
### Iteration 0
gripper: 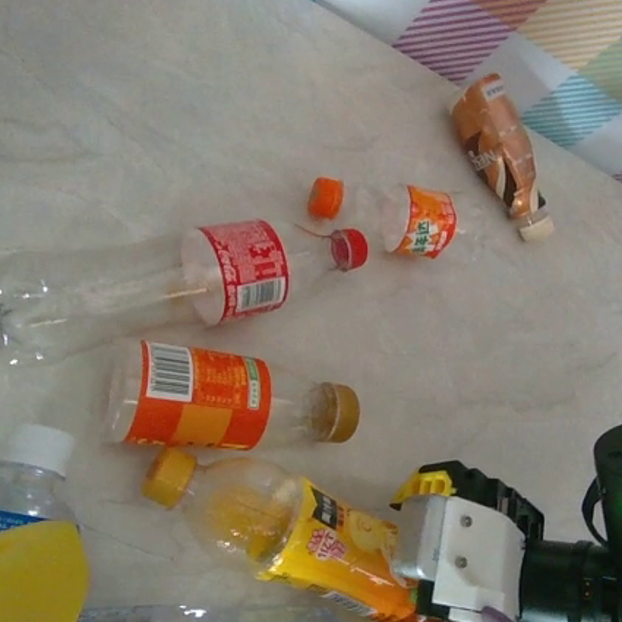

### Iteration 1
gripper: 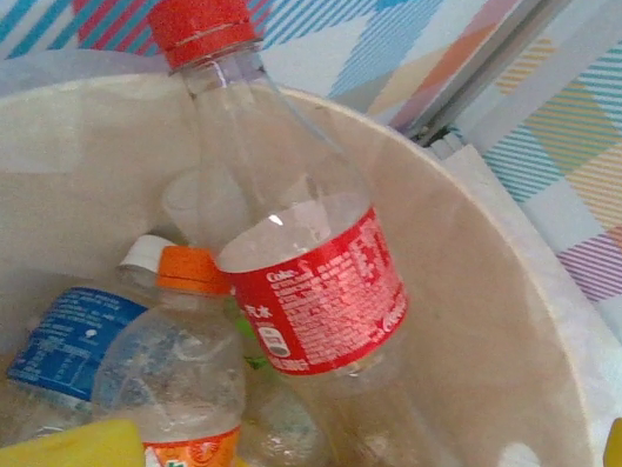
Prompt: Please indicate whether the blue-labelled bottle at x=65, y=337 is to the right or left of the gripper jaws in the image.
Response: left

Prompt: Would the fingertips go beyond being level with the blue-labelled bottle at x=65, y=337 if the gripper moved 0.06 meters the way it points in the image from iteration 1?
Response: No.

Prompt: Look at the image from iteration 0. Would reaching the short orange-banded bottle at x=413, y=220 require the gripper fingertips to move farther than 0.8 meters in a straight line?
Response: No.

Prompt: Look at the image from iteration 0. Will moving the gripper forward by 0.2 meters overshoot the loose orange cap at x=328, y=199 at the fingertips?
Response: No.

